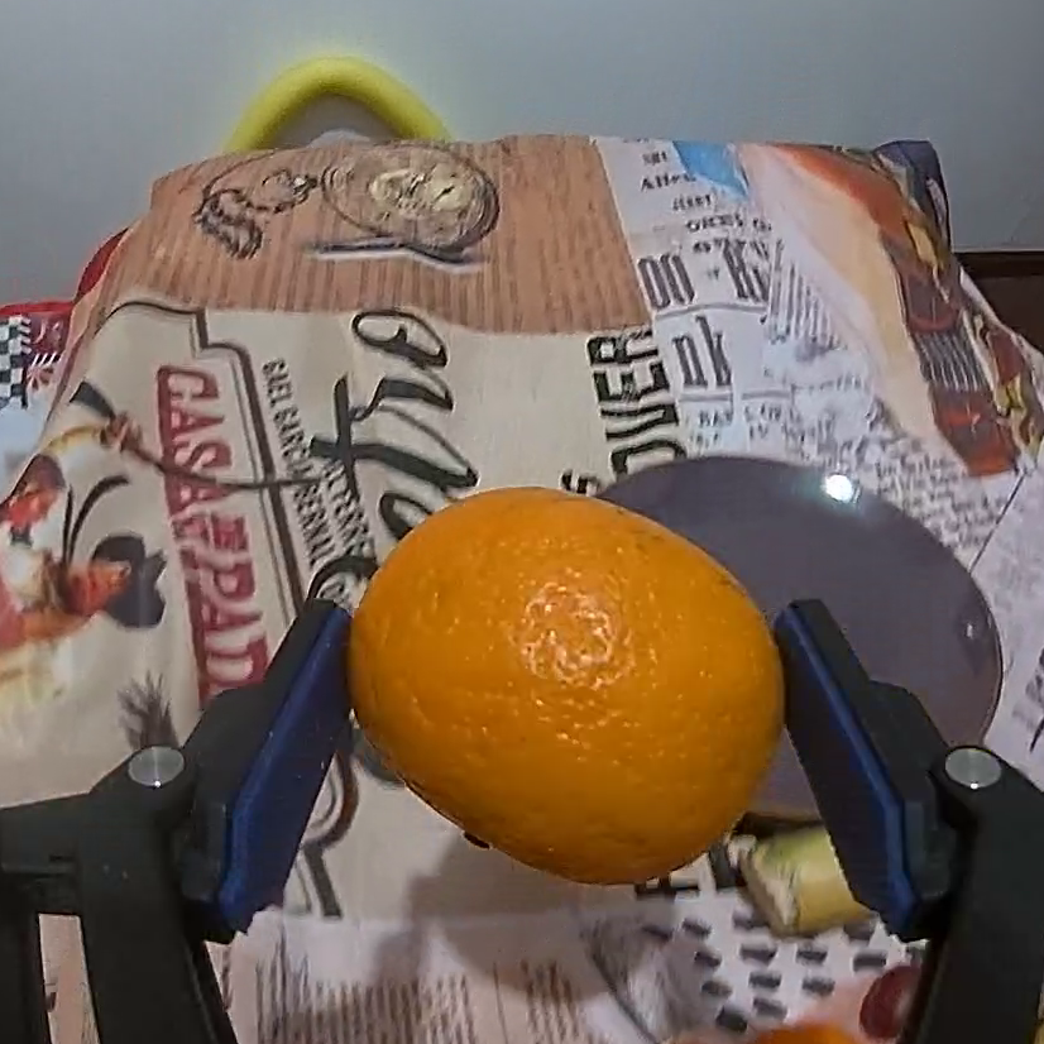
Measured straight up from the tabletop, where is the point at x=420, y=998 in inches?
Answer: 0.0
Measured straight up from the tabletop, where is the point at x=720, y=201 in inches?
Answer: 1.0
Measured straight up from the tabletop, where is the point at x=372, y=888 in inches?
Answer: 0.0
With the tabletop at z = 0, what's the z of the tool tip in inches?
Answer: 5.9
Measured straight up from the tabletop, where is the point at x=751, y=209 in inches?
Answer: 0.9
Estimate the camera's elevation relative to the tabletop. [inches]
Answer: 10.2
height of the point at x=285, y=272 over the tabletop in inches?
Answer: 0.7
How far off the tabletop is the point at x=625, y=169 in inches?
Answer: 0.8
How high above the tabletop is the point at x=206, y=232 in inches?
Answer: 1.3
